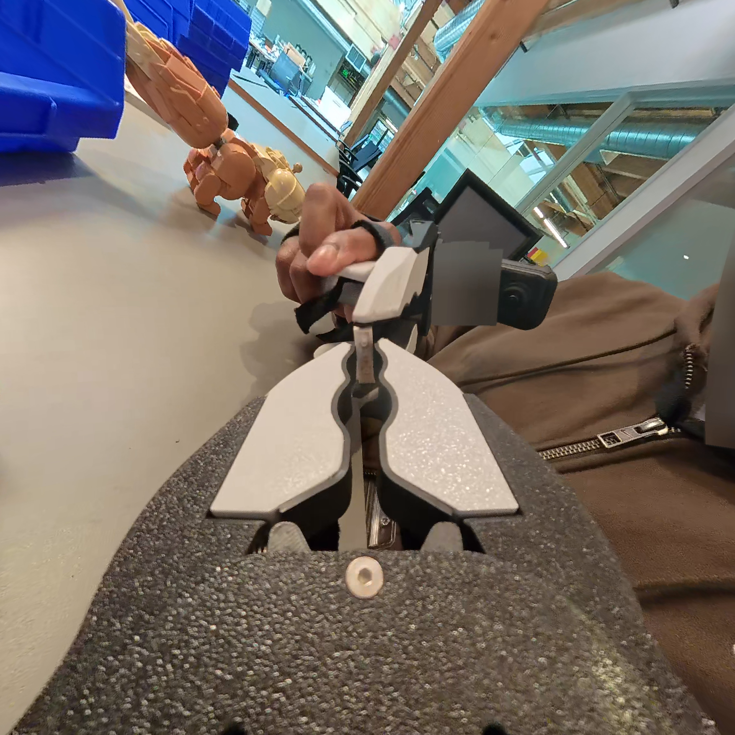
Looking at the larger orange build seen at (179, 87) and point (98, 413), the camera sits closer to point (98, 413).
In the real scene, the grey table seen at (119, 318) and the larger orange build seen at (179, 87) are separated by 0.200m, point to point.
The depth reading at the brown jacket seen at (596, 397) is 0.220m.
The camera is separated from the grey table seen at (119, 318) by 0.174m.
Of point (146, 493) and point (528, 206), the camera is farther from point (528, 206).
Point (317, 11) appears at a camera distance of 4.648m.
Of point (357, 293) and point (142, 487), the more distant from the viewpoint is point (357, 293).
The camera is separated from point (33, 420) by 0.121m.
